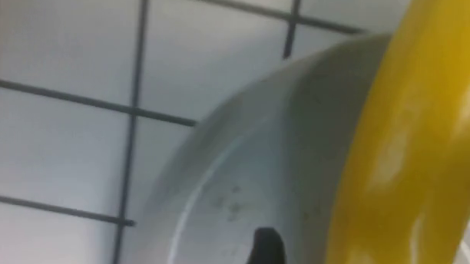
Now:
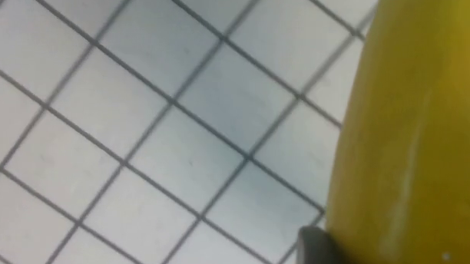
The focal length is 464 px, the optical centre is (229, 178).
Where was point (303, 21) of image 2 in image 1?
out of view
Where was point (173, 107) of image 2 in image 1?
out of view
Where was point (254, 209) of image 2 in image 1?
out of view
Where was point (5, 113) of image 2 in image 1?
out of view
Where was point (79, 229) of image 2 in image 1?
out of view
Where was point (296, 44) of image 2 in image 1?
out of view
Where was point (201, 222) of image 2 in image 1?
out of view
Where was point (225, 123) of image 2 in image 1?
out of view
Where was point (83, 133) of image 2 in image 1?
out of view
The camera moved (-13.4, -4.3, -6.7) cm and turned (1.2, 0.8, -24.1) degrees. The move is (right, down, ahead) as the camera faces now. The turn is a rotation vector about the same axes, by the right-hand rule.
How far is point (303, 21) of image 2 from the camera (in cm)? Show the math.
Match in image 1: out of view, so can't triangulate
Depth by eye ≈ 23.0 cm
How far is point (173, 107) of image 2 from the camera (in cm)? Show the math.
Match in image 1: out of view, so can't triangulate
Depth by eye ≈ 23.6 cm
